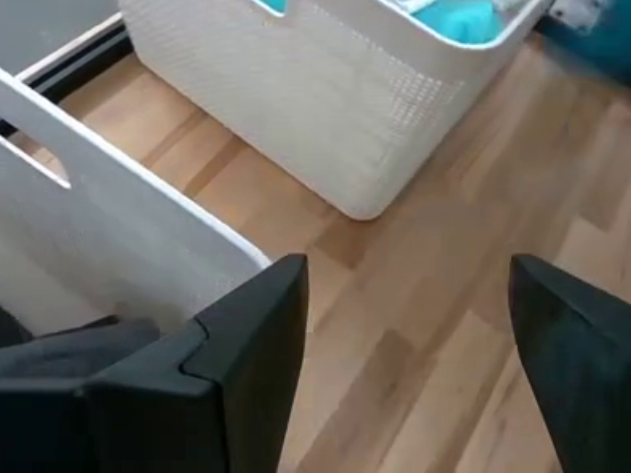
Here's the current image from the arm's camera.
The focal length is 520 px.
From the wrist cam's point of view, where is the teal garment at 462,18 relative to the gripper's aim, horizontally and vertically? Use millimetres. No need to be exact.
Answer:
right 64 / up 44
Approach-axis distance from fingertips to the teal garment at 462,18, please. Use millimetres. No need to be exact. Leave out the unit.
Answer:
341
